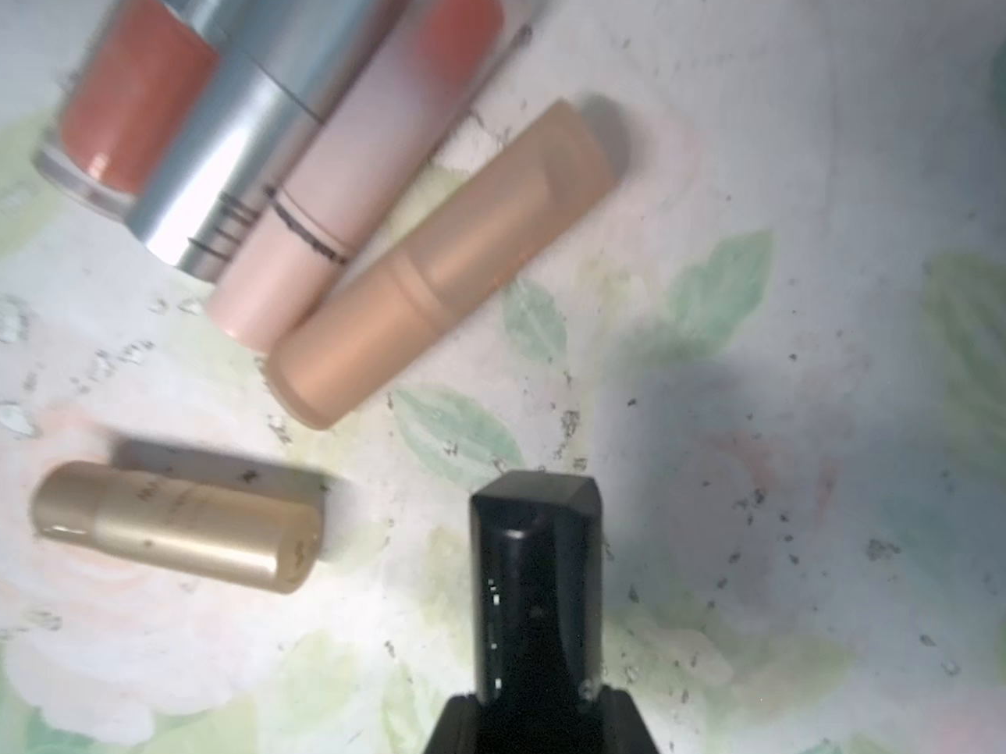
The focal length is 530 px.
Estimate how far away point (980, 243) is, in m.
0.12
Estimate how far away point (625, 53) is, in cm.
11.9
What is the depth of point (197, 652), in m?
0.15
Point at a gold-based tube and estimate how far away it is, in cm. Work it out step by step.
Pixel: (246, 538)
Endpoints: (33, 498), (317, 552)
Apparent size = √((317 − 33)² + (552 − 498)²) = 289 px
Physical size ≈ 6.9 cm
Depth = focal length × physical size ÷ apparent size = 530 × 6.9 ÷ 289 = 12.7 cm
